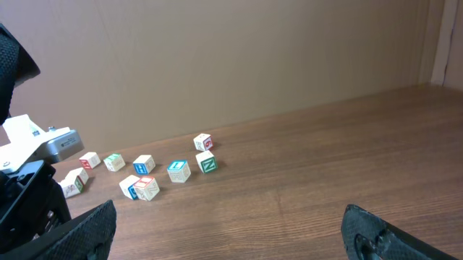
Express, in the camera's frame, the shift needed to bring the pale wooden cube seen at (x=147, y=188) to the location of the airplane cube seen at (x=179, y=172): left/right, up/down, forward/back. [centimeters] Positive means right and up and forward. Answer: 5.1, 2.4, 2.4
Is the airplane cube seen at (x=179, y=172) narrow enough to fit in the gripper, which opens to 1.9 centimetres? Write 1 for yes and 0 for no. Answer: 0
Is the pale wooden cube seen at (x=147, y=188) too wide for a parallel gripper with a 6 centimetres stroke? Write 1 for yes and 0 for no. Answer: 0
